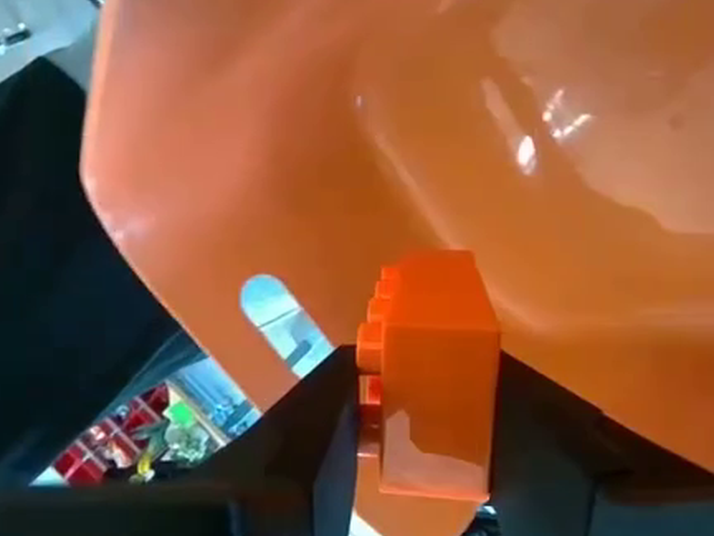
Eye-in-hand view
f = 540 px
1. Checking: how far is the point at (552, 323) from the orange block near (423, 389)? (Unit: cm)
I get 15.4cm.
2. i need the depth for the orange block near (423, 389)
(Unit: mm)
The camera is 87mm from the orange block near (423, 389).
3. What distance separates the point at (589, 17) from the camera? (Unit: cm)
15.8cm from the camera.
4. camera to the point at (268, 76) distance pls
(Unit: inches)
About 7.5in.
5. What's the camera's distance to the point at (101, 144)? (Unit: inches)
About 6.4in from the camera.
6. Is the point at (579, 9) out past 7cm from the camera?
Yes
